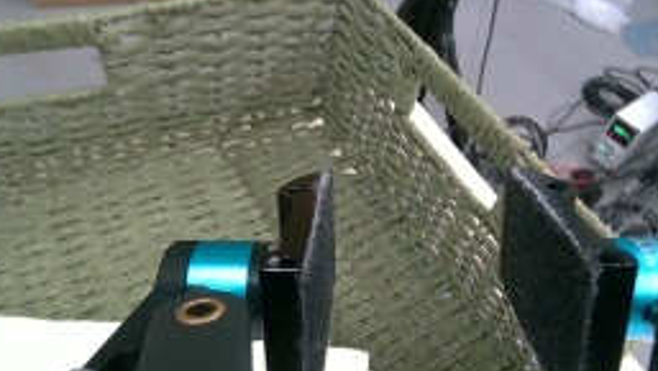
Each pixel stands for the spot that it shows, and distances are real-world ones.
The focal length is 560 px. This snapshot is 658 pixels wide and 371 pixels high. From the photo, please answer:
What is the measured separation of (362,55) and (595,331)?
0.949ft

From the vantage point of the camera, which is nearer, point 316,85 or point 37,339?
point 37,339

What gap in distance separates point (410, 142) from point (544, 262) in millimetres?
240

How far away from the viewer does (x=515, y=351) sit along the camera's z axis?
0.29 metres

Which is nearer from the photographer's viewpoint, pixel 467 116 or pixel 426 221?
pixel 467 116

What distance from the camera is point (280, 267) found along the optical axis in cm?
7.4

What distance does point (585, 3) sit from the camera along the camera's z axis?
2072 mm

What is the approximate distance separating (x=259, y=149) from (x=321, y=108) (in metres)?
0.06

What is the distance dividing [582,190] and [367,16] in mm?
1197

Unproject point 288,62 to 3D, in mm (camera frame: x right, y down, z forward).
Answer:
(-26, -80, 366)

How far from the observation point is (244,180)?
1.202 ft

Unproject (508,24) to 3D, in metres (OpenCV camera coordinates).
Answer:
(0.629, -0.566, 1.925)

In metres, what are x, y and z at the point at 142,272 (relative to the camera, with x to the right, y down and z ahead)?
(-0.102, 0.048, 0.310)

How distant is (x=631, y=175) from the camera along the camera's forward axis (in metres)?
1.38

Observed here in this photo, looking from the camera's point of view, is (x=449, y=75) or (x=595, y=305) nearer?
(x=595, y=305)

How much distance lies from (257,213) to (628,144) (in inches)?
50.18

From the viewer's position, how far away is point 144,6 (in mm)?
288

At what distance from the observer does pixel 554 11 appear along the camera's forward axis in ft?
6.70

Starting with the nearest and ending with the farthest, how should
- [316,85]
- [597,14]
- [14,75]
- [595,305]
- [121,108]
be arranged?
[595,305], [121,108], [316,85], [14,75], [597,14]

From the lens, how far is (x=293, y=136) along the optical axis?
0.40 metres

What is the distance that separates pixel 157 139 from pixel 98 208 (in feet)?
0.18

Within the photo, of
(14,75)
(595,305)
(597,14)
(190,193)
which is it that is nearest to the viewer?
(595,305)

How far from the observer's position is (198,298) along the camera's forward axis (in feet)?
0.23
